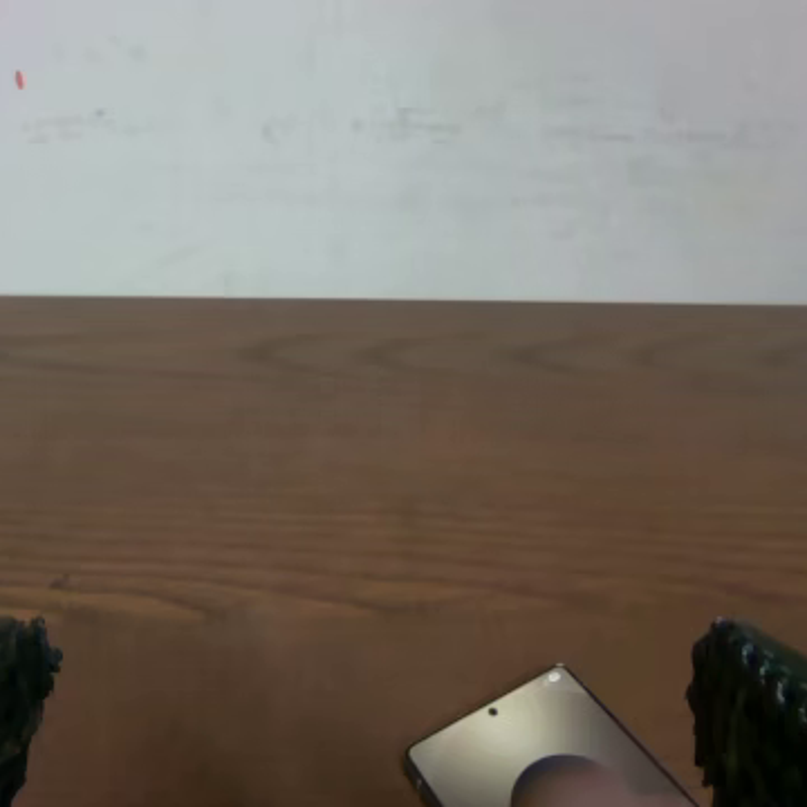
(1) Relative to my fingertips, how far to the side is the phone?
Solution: 0.059 m to the right
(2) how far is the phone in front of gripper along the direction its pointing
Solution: approximately 0.105 m
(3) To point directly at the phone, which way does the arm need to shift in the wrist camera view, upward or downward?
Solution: down
